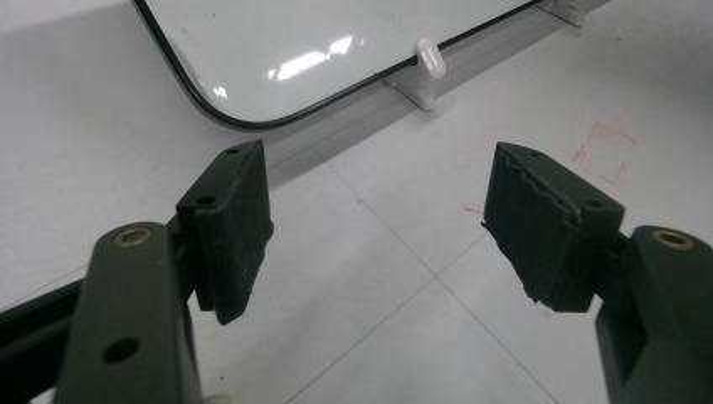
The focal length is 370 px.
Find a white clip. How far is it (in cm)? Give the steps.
Location: (412, 79)
Opposite edges: (407, 96), (441, 56)
Size in pixels = √((441 - 407)² + (96 - 56)²) = 52 px
Actual size ≈ 3.1 cm
Distance = focal length × actual size / size in pixels = 370 × 3.1 / 52 = 22.1 cm
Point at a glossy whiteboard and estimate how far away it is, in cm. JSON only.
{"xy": [266, 56], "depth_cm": 15.6}
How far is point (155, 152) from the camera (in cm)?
18.4
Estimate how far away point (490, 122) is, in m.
0.216
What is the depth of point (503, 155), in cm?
10.0
